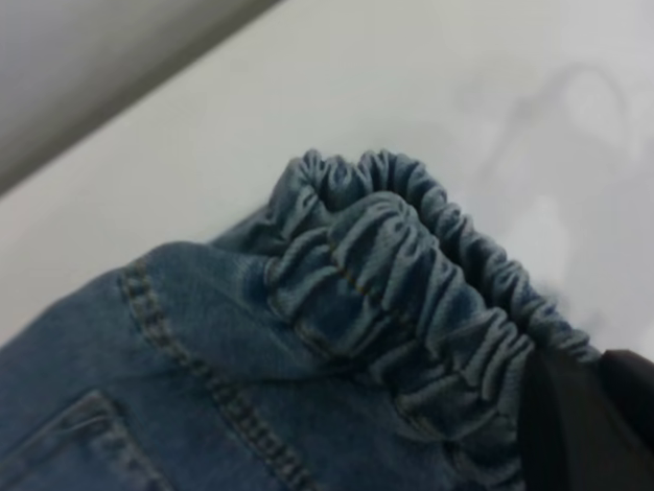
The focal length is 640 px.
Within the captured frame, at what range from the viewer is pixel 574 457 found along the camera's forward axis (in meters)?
0.089

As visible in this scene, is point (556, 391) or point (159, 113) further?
point (159, 113)

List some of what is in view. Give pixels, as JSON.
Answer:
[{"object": "ruffled waistband", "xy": [414, 277]}]

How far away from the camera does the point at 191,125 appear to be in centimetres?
45.8

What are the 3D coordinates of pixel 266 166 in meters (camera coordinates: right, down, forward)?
(-0.042, -0.056, 0.452)

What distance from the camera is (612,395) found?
10.6 centimetres

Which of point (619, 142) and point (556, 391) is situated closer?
point (556, 391)

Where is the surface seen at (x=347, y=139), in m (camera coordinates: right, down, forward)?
(0.015, -0.078, 0.468)

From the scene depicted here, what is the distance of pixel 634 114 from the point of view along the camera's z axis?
1.658ft

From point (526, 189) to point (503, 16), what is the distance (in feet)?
0.533

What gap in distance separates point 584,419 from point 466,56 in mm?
454

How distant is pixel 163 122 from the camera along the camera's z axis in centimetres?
45.7

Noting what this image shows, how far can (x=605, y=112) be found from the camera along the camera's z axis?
50.4 centimetres

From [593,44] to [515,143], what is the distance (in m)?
0.129

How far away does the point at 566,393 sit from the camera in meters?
0.106

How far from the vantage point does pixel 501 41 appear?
0.521 metres

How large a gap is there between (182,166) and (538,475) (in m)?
0.371
